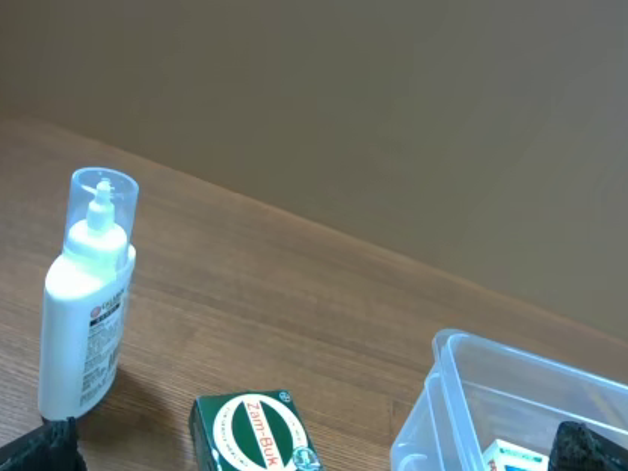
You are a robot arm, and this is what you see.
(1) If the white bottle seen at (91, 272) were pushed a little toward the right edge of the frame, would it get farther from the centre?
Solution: No.
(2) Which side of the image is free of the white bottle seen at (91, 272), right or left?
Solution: Right.
